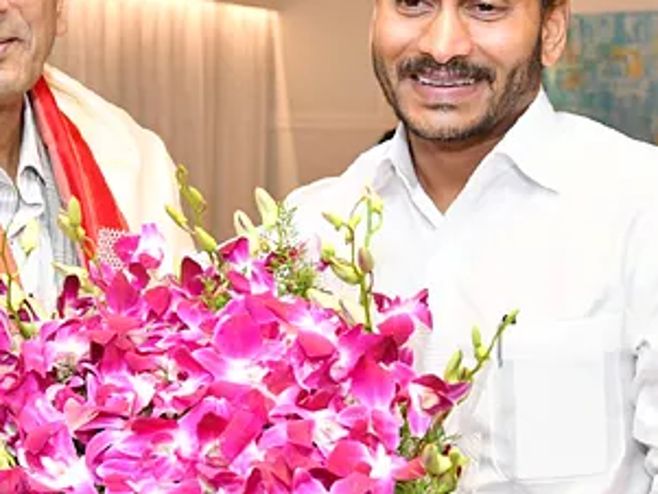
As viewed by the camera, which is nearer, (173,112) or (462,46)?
(462,46)

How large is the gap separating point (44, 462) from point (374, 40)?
99 centimetres

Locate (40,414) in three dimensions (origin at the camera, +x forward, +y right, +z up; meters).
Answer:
(0.84, -0.16, -0.09)

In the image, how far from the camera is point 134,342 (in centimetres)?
89

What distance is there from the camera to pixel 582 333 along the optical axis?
168 cm

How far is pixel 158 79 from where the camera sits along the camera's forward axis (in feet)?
28.2

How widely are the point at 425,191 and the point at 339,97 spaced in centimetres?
773

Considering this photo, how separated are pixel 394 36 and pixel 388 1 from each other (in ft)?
0.19

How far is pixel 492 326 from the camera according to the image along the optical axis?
1730 millimetres

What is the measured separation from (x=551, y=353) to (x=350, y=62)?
7909 millimetres

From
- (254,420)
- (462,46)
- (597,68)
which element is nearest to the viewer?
(254,420)

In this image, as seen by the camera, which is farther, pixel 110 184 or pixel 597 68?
pixel 597 68

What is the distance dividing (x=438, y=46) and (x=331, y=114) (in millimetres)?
7905

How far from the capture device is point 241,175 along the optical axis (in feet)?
30.6

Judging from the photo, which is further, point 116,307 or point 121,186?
point 121,186

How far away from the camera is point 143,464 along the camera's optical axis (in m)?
0.83

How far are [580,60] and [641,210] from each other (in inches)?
272

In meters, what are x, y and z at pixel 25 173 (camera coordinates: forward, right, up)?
(1.81, -0.36, 0.09)

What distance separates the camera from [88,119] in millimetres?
1911

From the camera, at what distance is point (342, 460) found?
0.83 meters

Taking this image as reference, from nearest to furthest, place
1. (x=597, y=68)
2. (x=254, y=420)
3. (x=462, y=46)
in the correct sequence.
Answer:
(x=254, y=420) < (x=462, y=46) < (x=597, y=68)

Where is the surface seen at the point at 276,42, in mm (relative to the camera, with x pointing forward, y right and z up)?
(9730, -330, 1287)

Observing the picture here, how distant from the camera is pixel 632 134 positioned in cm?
831
